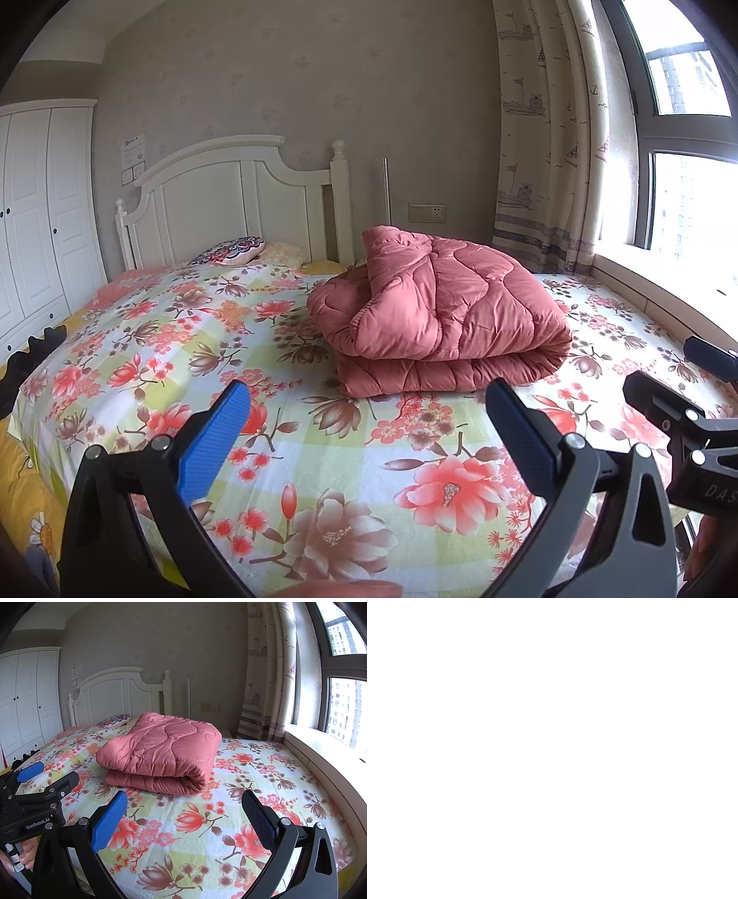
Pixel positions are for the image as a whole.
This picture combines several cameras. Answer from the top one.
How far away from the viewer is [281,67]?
100.2 cm

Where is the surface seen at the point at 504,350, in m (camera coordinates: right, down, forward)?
(0.133, 0.048, 0.253)

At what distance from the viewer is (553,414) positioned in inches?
9.45

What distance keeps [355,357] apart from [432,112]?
1.25 meters

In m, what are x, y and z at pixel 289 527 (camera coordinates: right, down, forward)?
(-0.061, 0.173, 0.161)

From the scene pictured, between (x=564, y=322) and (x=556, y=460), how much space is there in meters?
0.23

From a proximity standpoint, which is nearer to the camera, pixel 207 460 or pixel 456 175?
pixel 207 460

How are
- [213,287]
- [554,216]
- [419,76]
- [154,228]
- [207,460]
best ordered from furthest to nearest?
1. [154,228]
2. [419,76]
3. [554,216]
4. [213,287]
5. [207,460]

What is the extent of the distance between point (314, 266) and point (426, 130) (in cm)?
81.6

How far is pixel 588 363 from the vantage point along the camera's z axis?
11.90 inches

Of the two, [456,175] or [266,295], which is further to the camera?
[456,175]

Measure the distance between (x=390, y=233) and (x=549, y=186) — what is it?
0.69m

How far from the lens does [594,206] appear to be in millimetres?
532

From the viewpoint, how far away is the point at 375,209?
1.27 m

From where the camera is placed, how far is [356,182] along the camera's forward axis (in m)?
1.23

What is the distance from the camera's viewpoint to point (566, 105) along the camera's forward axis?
1.829 feet

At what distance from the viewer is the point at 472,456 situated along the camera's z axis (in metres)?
0.21

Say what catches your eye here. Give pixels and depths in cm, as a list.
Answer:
- white headboard [239, 203]: 126.4 cm
- floral bed sheet [350, 441]: 24.4 cm
- pink quilted comforter [442, 312]: 25.6 cm
- curtain [549, 138]: 69.9 cm
